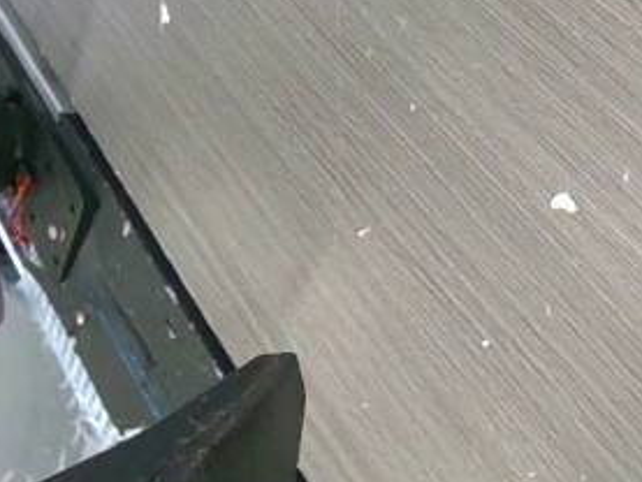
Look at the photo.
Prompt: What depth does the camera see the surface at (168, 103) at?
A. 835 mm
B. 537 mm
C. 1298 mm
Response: B

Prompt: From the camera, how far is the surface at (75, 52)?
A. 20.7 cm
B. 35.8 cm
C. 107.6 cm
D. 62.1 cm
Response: D

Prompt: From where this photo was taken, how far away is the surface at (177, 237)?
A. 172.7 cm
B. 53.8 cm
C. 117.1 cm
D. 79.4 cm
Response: B

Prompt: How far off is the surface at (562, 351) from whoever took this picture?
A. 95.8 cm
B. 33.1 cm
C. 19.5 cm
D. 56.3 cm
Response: B

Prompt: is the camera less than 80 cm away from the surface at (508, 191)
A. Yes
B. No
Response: A

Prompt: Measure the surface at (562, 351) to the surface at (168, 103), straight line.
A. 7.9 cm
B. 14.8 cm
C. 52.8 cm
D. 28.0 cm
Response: D

